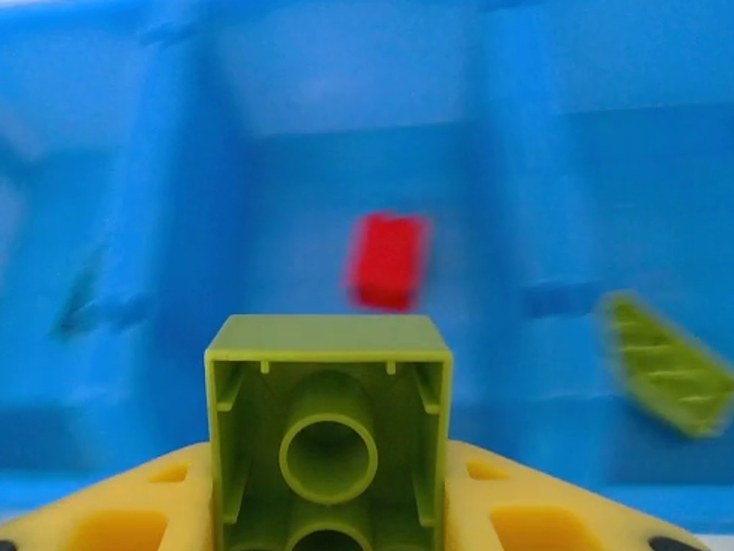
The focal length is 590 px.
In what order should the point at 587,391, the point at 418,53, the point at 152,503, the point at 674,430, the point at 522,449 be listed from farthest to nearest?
the point at 418,53 > the point at 674,430 > the point at 522,449 > the point at 587,391 > the point at 152,503

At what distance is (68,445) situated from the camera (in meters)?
0.297

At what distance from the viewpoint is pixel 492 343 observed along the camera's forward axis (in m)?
0.278

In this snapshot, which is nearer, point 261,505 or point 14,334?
point 261,505

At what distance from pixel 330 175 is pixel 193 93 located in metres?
0.109

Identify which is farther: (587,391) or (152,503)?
(587,391)

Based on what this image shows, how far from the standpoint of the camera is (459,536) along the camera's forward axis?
0.072 m

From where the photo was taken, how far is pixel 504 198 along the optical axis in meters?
0.228

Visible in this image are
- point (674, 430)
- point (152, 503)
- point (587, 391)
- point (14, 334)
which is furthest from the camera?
point (14, 334)

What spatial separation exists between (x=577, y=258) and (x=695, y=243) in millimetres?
154

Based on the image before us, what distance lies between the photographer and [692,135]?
1.108 feet

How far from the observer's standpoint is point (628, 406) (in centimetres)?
28.5

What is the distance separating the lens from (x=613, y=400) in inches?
7.19

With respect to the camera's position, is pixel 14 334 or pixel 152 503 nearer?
pixel 152 503

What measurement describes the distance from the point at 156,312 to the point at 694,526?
20.8cm

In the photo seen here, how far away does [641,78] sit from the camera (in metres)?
0.325

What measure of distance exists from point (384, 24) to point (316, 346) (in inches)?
9.66

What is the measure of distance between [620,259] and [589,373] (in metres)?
0.150

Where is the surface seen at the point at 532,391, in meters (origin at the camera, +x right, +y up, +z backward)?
(0.053, -0.037, -0.195)

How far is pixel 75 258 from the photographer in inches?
13.33

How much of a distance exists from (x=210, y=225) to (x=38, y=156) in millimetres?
178

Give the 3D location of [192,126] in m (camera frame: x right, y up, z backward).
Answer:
(-0.078, 0.066, -0.254)

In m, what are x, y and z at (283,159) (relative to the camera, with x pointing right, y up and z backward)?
(-0.051, 0.071, -0.354)
